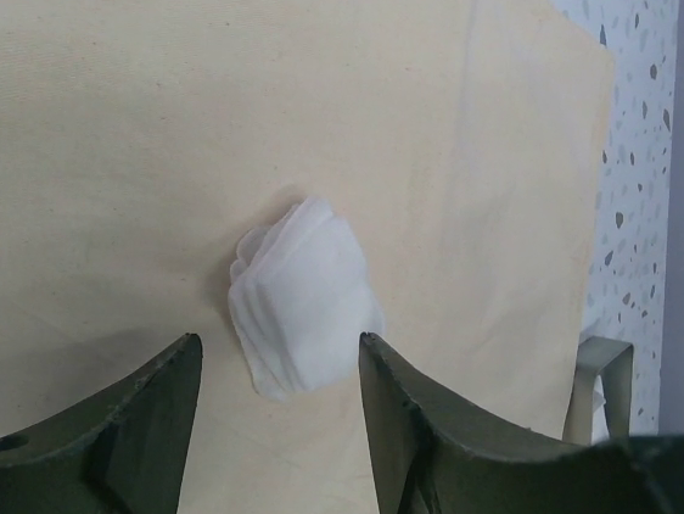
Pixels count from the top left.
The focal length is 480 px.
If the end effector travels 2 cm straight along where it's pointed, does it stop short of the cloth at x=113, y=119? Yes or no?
Yes
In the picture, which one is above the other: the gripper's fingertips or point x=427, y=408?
The gripper's fingertips
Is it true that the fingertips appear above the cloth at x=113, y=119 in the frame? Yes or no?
No
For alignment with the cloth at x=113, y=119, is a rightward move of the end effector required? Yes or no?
No
